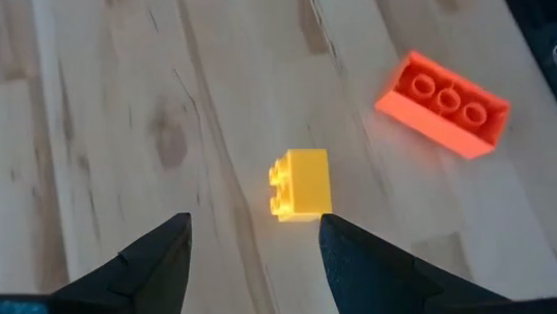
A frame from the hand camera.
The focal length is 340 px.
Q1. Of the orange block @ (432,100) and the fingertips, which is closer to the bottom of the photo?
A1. the fingertips

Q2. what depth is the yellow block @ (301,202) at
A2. 156 mm

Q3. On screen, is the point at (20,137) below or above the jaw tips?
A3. above

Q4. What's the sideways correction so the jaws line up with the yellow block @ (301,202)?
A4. 22 mm right

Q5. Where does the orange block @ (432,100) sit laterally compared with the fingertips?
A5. 103 mm right

